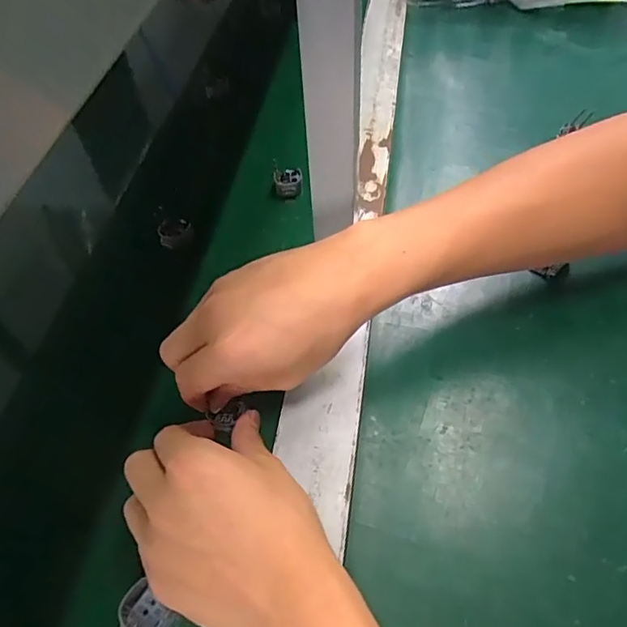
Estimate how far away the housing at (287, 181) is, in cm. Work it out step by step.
Endpoints: (287, 168), (287, 199)
Actual size ≈ 2.8 cm
Size in the image = 199 − 168 = 31 px
Focal length ≈ 530 px
Distance = focal length × actual size / size in the image = 530 × 2.8 / 31 = 47.9 cm
